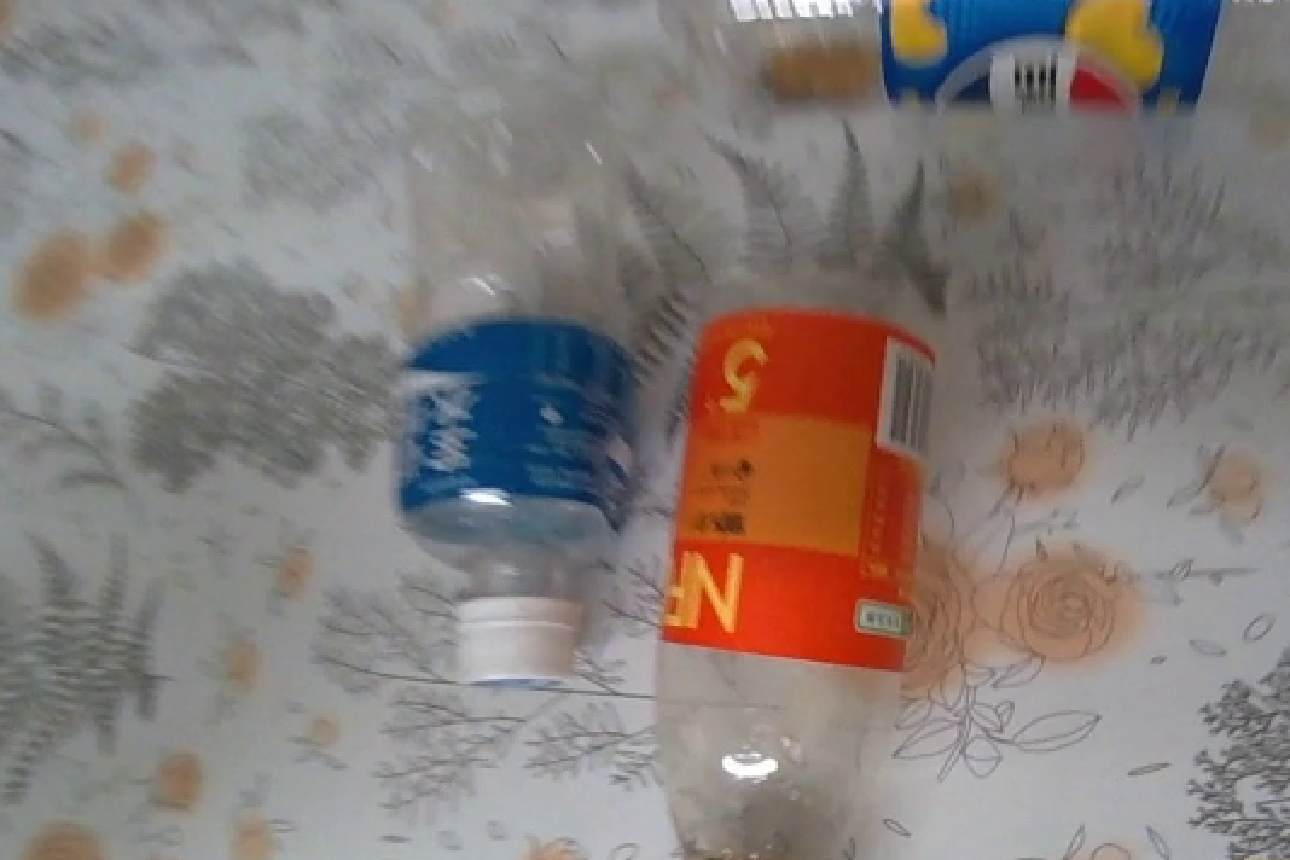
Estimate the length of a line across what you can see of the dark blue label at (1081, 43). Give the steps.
Physical size: about 7.7 cm
Opposite edges: (880, 43), (1213, 43)
Size in pixels = 1213 - 880 = 333 px
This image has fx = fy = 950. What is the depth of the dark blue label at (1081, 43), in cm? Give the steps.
Distance from the camera = focal length * physical size / size in pixels = 950 * 7.7 / 333 = 22.0 cm
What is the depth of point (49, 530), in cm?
35.0
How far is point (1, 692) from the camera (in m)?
0.340
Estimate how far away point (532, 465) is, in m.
0.226
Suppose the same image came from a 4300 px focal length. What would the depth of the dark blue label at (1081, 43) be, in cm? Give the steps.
Distance from the camera = focal length * physical size / size in pixels = 4300 * 7.7 / 333 = 99.4 cm
